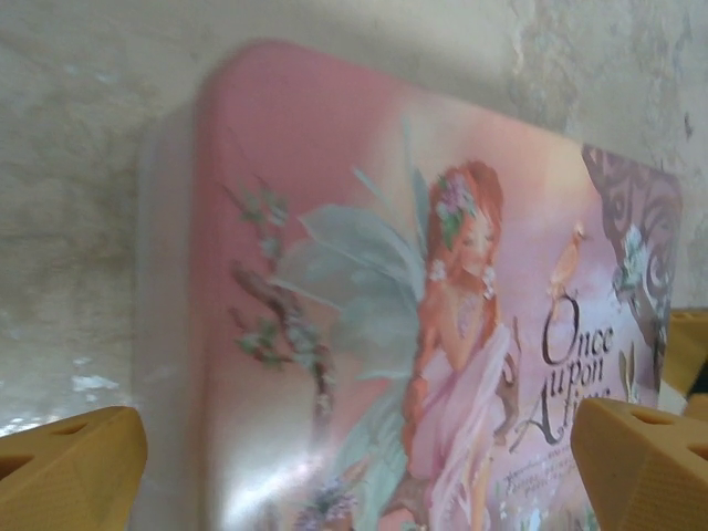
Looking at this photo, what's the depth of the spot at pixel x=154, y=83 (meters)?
Roughly 0.144 meters.

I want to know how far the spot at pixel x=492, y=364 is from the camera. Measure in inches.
About 5.3 inches from the camera.

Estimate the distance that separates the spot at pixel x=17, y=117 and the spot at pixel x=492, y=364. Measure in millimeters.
~160 millimeters

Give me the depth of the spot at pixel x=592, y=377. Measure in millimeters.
It's roughly 178 millimeters from the lens.

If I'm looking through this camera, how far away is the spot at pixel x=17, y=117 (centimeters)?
12.4 centimeters.

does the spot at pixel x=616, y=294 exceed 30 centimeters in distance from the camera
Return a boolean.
false

